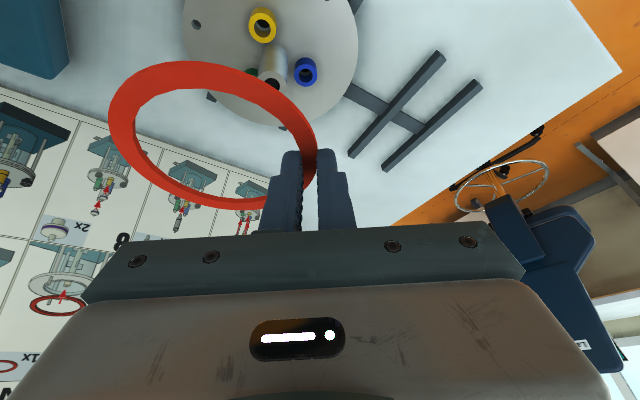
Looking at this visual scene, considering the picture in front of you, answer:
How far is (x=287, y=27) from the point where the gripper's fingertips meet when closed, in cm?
13.2

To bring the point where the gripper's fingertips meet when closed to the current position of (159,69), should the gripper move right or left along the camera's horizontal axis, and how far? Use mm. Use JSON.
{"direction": "left", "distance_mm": 62}

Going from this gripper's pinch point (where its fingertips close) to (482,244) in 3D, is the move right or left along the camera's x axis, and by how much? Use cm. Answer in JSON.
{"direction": "right", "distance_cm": 5.0}

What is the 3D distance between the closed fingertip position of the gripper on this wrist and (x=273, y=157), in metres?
0.206

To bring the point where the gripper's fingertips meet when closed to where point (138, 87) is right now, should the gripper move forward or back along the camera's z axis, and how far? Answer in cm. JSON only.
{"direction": "back", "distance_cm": 4.6}

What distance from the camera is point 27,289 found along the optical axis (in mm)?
257

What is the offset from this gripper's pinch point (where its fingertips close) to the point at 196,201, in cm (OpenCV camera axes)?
(-8.4, 2.4, 2.9)

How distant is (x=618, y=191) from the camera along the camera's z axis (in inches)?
73.64

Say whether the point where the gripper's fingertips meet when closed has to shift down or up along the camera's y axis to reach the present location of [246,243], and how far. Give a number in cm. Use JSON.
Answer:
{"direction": "down", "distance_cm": 3.5}

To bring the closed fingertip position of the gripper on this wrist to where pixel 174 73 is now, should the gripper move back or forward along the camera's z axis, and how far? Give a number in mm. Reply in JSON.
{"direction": "back", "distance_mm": 51}

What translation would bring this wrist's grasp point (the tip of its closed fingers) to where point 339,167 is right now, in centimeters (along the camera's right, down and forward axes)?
(3.5, -2.5, 21.8)

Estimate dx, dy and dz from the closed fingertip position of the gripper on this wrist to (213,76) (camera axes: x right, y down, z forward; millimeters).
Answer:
(-40, -31, -49)

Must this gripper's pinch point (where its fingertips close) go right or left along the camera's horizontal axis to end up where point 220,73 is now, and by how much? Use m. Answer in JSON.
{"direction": "left", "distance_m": 0.037}

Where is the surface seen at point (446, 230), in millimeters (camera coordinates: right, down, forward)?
(37, 9, 76)

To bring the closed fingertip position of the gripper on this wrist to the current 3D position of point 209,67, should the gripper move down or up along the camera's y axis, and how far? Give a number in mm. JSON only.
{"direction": "up", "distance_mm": 34}

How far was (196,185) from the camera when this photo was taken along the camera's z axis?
1.102ft

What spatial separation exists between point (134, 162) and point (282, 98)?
102 mm

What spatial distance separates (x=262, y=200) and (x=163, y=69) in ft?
0.335

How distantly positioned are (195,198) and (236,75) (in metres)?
0.106

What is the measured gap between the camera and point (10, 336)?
0.250 metres
